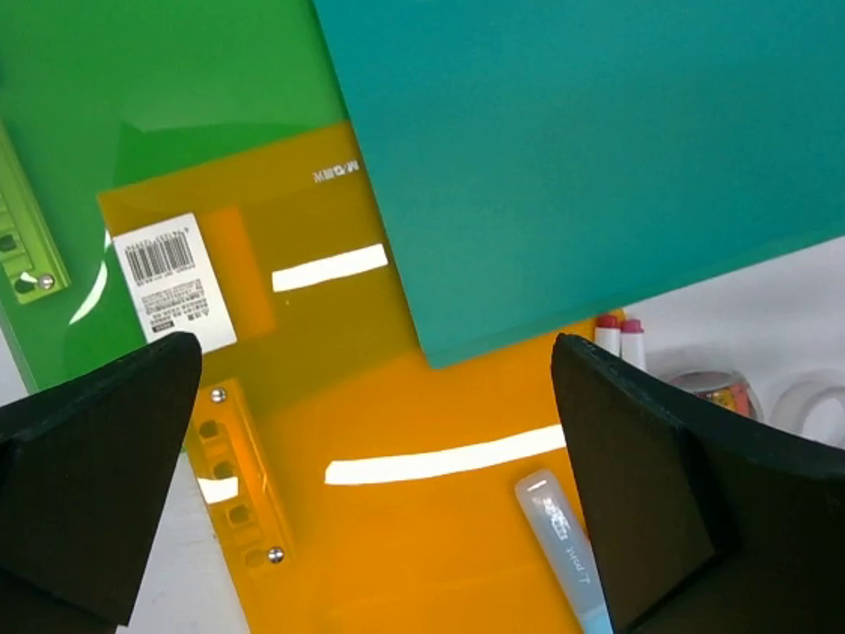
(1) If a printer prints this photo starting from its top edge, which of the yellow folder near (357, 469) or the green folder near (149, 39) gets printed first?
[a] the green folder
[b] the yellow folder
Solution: [a] the green folder
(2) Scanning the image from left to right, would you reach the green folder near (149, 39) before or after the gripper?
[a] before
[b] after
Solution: [a] before
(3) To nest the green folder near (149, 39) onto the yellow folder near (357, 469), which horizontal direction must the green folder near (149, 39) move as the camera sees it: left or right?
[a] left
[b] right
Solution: [b] right
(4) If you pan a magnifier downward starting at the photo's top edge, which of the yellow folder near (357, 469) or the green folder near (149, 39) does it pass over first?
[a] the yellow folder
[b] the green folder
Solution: [b] the green folder
